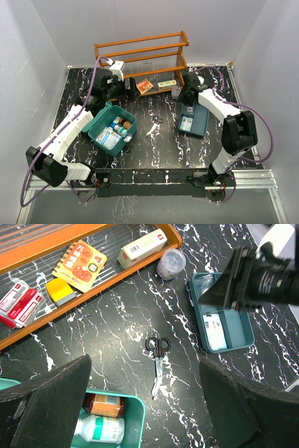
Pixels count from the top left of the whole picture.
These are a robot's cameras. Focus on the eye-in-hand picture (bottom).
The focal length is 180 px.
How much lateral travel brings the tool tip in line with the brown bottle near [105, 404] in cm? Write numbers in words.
seven centimetres to the left
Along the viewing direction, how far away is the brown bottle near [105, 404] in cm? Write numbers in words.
thirty-three centimetres
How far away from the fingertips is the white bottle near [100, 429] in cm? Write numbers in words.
twenty-four centimetres
